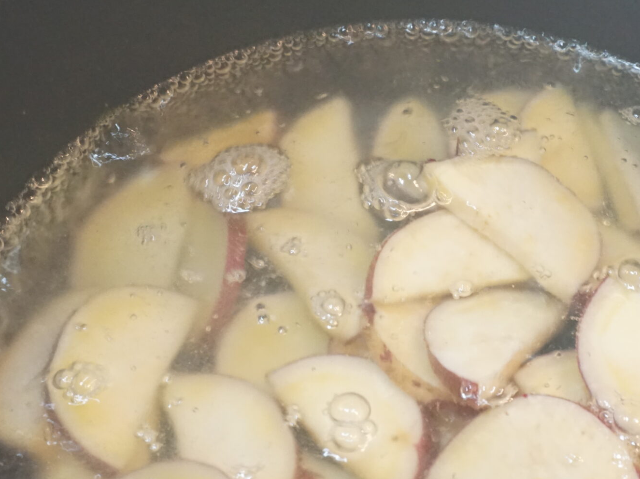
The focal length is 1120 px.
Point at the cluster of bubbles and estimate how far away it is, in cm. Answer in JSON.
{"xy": [241, 178], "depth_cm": 31.5}
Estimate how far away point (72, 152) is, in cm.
32.1
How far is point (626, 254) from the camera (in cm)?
30.0
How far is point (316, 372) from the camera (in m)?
0.273
